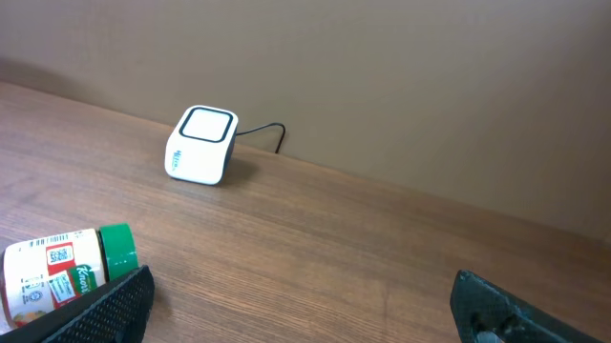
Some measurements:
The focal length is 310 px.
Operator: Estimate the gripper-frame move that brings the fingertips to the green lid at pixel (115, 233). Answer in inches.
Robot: Measured from the fingertips in the gripper's frame, the green lid at pixel (115, 233) lies 6.1 in to the left, 3.3 in down and 5.4 in forward.
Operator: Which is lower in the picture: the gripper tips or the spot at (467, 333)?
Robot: In the picture, the spot at (467, 333) appears lower than the gripper tips.
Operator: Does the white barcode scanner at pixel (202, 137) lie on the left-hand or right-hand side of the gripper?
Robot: The white barcode scanner at pixel (202, 137)? left.
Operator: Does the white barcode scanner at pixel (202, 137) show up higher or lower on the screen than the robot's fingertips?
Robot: The white barcode scanner at pixel (202, 137) is higher in the shot.
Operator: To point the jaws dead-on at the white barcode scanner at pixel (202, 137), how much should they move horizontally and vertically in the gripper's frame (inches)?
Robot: It's 6.1 in to the left and 3.1 in down.
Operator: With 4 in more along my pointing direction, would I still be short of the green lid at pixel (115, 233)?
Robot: Yes
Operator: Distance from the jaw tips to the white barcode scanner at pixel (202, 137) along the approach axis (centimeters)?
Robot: Close to 37.7 cm.
